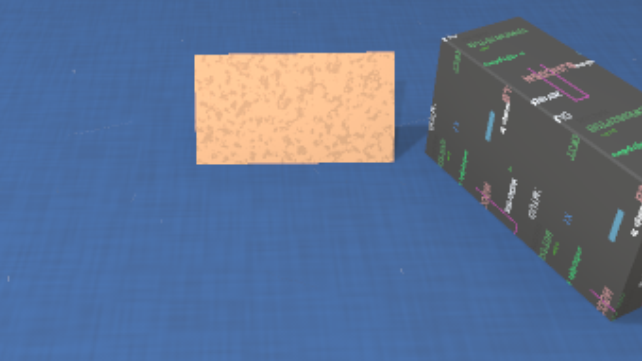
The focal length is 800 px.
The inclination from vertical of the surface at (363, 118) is 29°.
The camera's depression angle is 39°.
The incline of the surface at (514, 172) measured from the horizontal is 90°.
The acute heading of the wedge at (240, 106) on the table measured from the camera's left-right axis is 4°.
